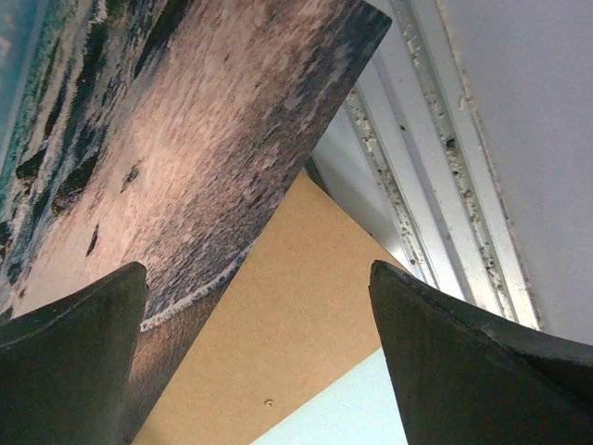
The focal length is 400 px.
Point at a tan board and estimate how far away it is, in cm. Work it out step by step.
Pixel: (288, 333)
Endpoints: (216, 307), (333, 380)
Size in pixels = √((333 - 216)² + (380 - 307)²) = 138 px
Actual size ≈ 7.0 cm
Depth = focal length × actual size / size in pixels = 400 × 7.0 / 138 = 20.3 cm
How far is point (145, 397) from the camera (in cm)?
21.1
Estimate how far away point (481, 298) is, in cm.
23.1
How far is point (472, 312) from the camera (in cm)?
9.4
